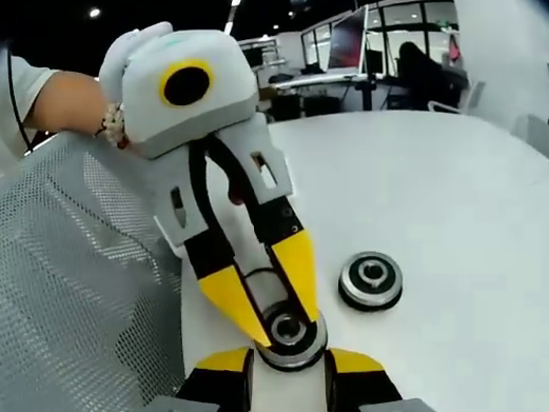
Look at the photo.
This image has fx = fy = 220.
[request] How far into the scene is the spot at pixel (433, 211), counting from the camera?
(A) 19.5 cm (B) 11.3 cm
[reply] A
[request] Does the camera see the spot at pixel (293, 163) at a greater distance than the spot at pixel (405, 396)?
(A) Yes (B) No
[reply] A
[request] Can you tell how much farther the camera is from the spot at pixel (355, 150) than from the spot at pixel (306, 286)?
(A) 23.4 cm (B) 39.9 cm
[reply] A
[request] Report the depth value at the spot at pixel (269, 281).
(A) 16.2 cm (B) 7.8 cm
[reply] A
[request] 70 cm — is the spot at pixel (398, 85) closer than that to the camera?
(A) Yes (B) No
[reply] B
